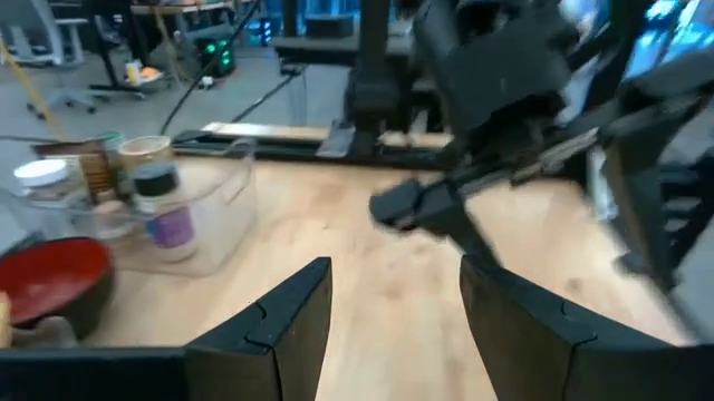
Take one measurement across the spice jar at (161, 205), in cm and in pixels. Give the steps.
Actual size ≈ 11.6 cm
Opposite edges: (148, 164), (180, 260)
Apparent size = √((180 − 148)² + (260 − 164)²) = 101 px
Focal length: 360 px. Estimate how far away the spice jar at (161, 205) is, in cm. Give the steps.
Distance = focal length × actual size / apparent size = 360 × 11.6 / 101 = 41.3 cm
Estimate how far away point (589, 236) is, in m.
0.475
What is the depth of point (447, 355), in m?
0.325
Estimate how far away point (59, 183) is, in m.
0.398
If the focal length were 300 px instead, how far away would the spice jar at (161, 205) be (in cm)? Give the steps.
Distance = focal length × actual size / apparent size = 300 × 11.6 / 101 = 34.5 cm
